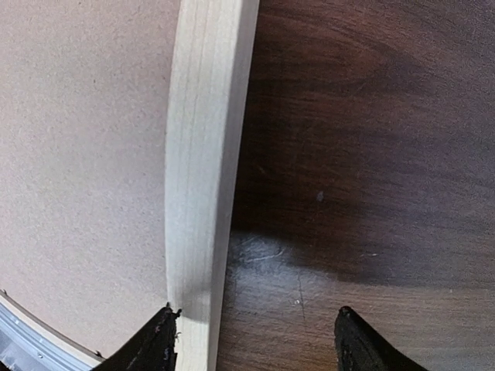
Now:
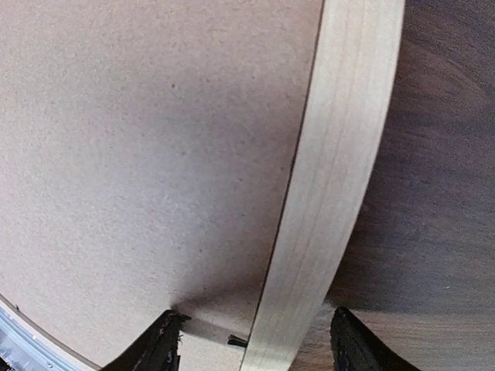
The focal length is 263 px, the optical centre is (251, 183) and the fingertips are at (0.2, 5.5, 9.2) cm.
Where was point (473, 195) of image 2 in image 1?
[378, 155]
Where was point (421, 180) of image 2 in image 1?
[315, 142]
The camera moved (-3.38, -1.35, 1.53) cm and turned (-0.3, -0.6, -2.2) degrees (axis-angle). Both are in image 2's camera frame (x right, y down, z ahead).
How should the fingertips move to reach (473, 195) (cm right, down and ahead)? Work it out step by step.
Match in image 1: (378, 155)
Lens distortion: too large to triangulate
Depth by eye ≈ 7.4 cm
Right of the camera ≈ 8.4 cm
Down from the camera ≈ 0.5 cm
From the fingertips = (right, down, depth) - fingertips = (8.4, 0.5, 7.4) - (0.2, 5.5, 9.2) = (8.2, -5.0, -1.8) cm
Would the fingertips close on that exact spot? no
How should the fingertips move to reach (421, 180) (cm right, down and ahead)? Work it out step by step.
Match in image 1: (315, 142)
Lens distortion: too large to triangulate
Depth by eye ≈ 7.7 cm
Right of the camera ≈ 5.8 cm
Down from the camera ≈ -0.1 cm
From the fingertips = (right, down, depth) - fingertips = (5.8, -0.1, 7.7) - (0.2, 5.5, 9.2) = (5.6, -5.6, -1.5) cm
Would the fingertips close on that exact spot? no
